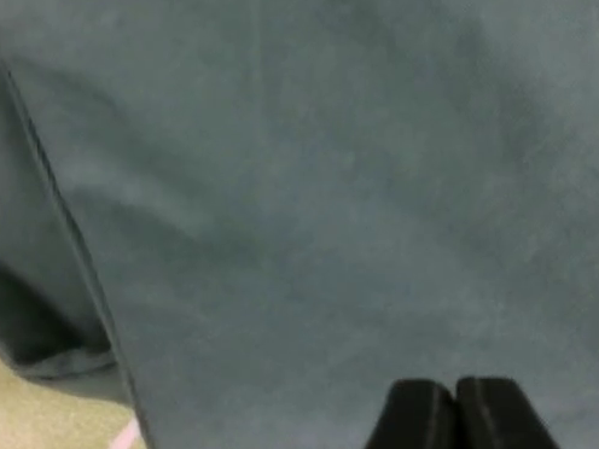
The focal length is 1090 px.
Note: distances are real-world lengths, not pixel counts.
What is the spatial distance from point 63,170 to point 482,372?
82 mm

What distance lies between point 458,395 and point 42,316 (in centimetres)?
10.8

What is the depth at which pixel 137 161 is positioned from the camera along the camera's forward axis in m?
0.198

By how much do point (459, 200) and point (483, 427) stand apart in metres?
0.092

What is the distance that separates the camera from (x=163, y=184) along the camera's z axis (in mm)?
197

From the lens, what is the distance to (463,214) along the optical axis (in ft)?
0.617

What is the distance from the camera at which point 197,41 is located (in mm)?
198

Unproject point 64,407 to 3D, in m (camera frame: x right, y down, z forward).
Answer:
(-0.040, 0.032, 0.199)

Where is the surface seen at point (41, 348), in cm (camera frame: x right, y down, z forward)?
(-4.4, 2.1, 19.9)

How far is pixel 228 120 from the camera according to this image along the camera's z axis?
0.643ft

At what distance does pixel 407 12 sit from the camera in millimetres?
193

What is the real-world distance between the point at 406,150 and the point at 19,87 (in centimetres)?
7.0

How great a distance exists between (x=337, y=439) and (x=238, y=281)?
32mm

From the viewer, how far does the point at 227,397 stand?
0.623 feet

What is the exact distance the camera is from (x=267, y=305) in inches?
7.55

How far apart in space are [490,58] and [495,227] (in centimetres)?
3.0

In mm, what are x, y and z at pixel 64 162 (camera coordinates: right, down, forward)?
(-41, -11, 199)

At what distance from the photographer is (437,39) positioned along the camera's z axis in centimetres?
19.2
